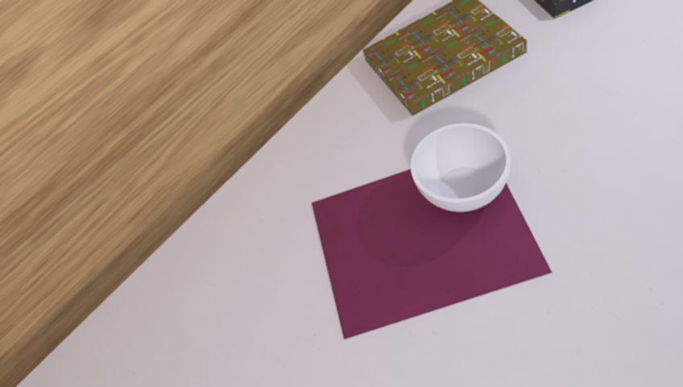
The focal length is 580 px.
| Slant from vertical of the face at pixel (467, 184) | 90 deg |
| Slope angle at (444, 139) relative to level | 78 deg |
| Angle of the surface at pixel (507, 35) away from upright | 90 deg |
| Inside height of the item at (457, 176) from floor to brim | 5.4 cm |
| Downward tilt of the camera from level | 53 deg |
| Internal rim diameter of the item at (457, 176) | 11.0 cm |
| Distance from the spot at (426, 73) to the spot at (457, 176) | 18.1 cm |
